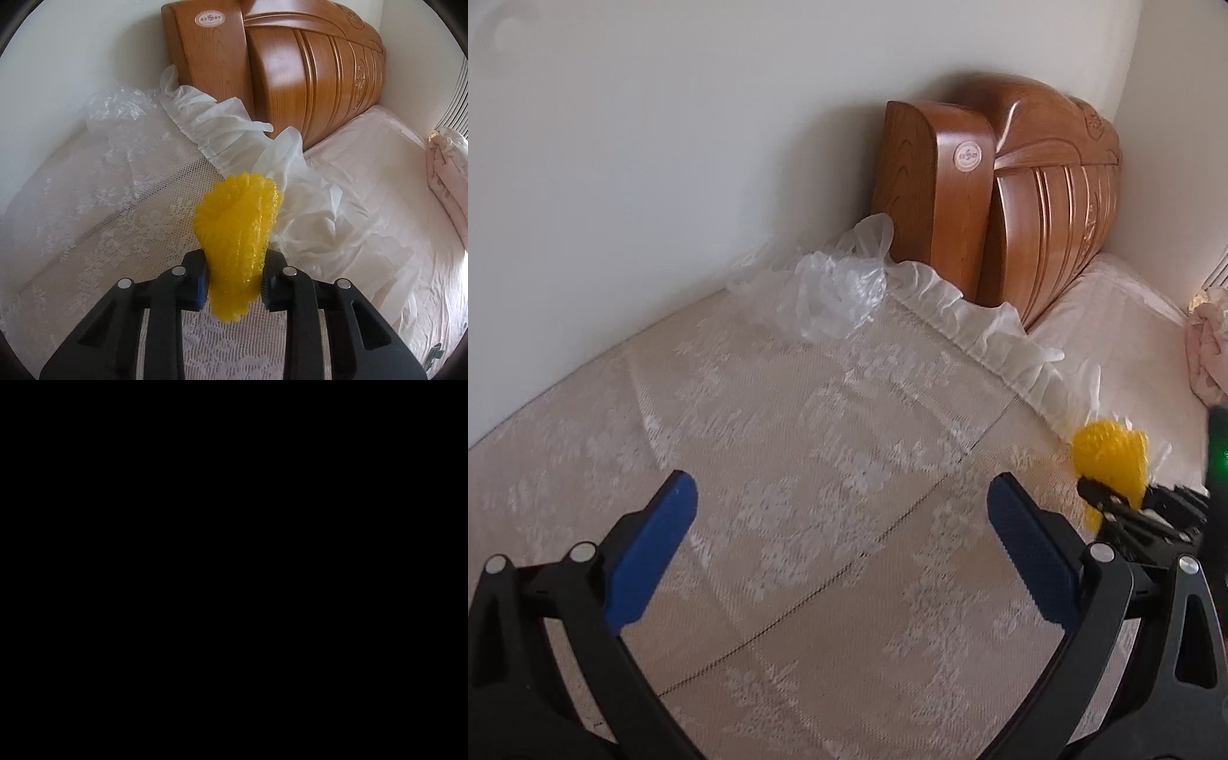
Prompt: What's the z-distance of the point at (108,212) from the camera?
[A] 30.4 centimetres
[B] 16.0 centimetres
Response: [B] 16.0 centimetres

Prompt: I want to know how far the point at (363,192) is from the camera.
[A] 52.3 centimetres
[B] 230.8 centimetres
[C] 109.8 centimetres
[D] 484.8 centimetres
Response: [A] 52.3 centimetres

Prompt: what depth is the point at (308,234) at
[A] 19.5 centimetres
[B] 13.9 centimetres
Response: [B] 13.9 centimetres

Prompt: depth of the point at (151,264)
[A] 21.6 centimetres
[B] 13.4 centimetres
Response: [B] 13.4 centimetres

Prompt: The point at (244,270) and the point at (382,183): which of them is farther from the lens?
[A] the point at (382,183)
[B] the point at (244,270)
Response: [A] the point at (382,183)

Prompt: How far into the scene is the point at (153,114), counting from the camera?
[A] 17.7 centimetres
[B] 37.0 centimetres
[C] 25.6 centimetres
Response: [C] 25.6 centimetres

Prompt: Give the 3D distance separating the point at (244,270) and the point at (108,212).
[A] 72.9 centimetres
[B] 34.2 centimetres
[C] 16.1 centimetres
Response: [C] 16.1 centimetres

